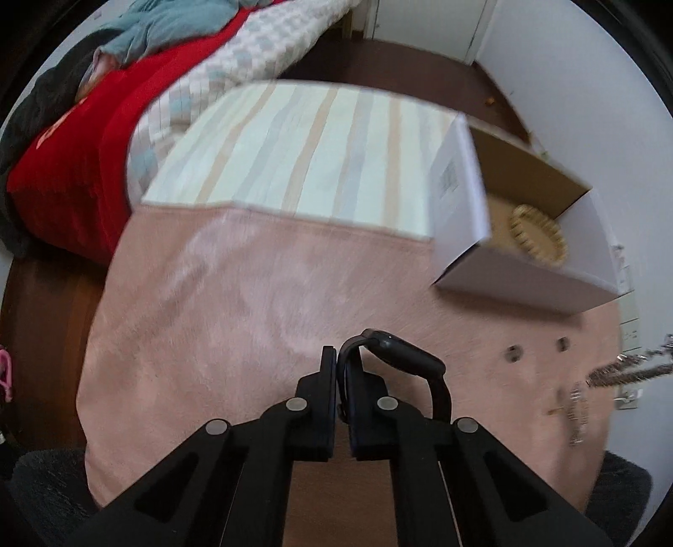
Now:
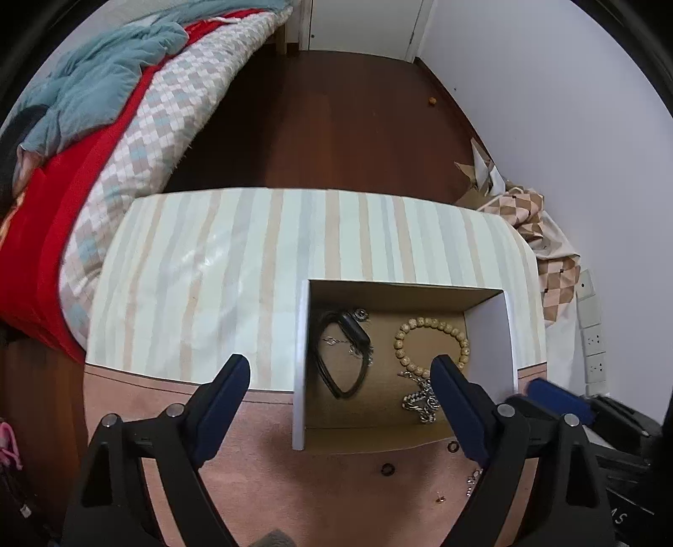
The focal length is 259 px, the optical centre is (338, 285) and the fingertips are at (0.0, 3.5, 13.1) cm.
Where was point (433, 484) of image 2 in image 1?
[546, 390]
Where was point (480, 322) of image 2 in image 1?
[572, 221]
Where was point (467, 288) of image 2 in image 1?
[566, 177]
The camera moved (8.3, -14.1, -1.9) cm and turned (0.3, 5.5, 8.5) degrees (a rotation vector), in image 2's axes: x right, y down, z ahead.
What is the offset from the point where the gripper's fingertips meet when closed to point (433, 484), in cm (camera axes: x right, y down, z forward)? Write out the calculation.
Same point in image 1: (546, 390)
Lens distortion: too large to triangulate
Estimated depth ~ 19.4 cm
Right of the camera ~ 9.8 cm
Down from the camera ~ 20.4 cm
From the fingertips = (right, down, depth) - fingertips = (9.8, 20.4, 19.4) - (0.0, 3.5, 13.1) = (9.8, 16.9, 6.3) cm
If I closed now, would that point be between the fingertips? no
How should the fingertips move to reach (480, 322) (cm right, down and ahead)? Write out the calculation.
Same point in image 1: (572, 221)
Lens distortion: too large to triangulate
Estimated depth ~ 22.9 cm
Right of the camera ~ 14.2 cm
Down from the camera ~ 3.7 cm
From the fingertips = (right, down, depth) - fingertips = (14.2, 3.7, 22.9) - (0.0, 3.5, 13.1) = (14.2, 0.2, 9.8) cm
If I closed now, would that point be between the fingertips? no
